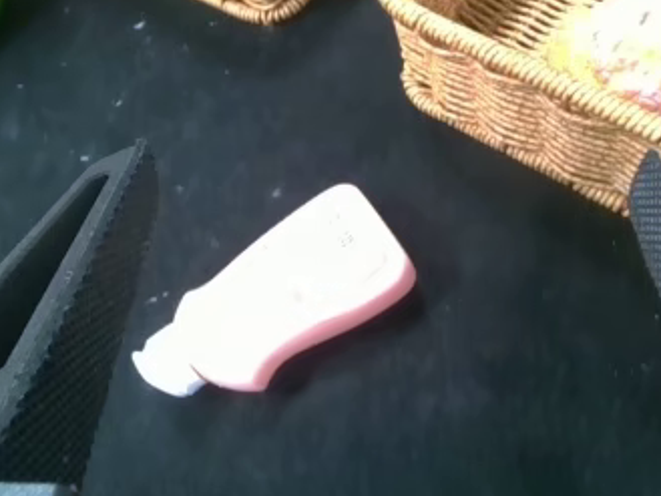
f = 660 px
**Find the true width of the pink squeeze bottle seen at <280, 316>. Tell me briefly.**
I'd say 0.047 meters.

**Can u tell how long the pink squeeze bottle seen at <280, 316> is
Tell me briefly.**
It's about 0.111 meters long.

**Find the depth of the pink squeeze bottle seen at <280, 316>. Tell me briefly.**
Estimated at 0.252 meters.

